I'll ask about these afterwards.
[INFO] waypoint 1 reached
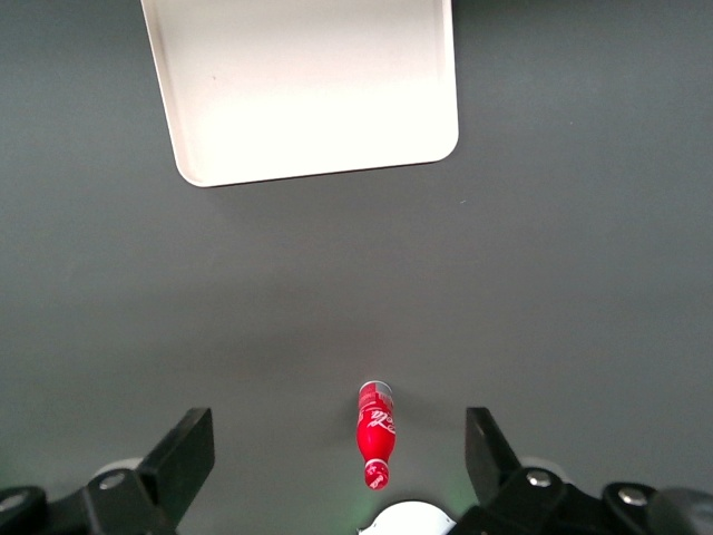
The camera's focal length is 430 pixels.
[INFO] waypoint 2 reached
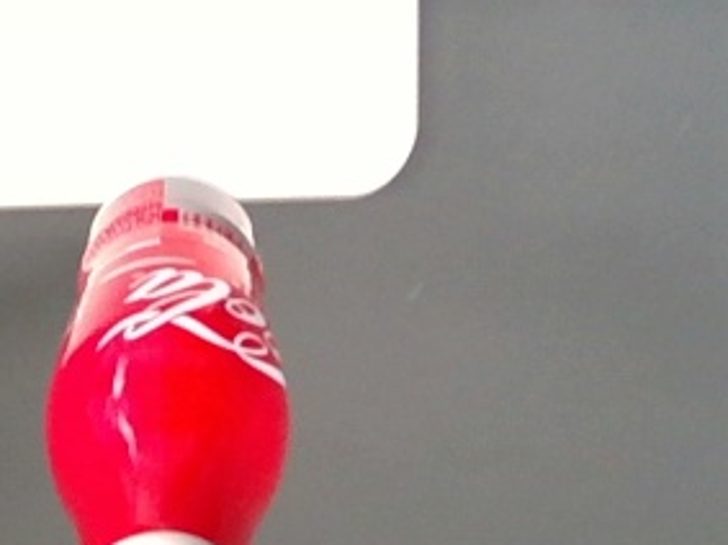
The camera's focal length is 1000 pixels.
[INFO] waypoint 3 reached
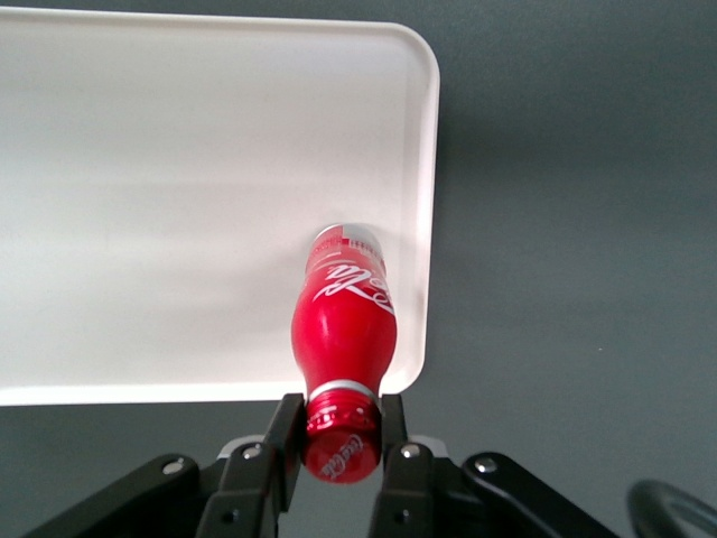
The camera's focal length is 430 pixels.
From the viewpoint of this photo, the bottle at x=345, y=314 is 18.2cm away.
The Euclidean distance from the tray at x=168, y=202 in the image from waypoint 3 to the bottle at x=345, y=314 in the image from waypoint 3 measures 18.4cm.
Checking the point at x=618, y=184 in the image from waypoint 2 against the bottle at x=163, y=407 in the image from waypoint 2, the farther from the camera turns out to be the point at x=618, y=184 in the image from waypoint 2.
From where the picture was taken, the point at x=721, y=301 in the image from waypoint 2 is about 61.0cm away.
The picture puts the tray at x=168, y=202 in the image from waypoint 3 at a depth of 29.8cm.
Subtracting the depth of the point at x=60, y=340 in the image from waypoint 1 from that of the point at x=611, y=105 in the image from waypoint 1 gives -9.3cm.
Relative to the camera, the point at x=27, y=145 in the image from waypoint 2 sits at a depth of 52.1cm.
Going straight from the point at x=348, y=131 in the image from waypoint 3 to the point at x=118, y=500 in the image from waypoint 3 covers 25.4cm.
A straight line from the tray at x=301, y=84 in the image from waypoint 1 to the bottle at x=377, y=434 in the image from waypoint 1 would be 46.5cm long.
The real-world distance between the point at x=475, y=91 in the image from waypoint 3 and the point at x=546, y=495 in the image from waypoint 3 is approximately 27.0cm.
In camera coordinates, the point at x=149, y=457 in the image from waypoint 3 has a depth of 35.3cm.
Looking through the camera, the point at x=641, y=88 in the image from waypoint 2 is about 57.5cm away.
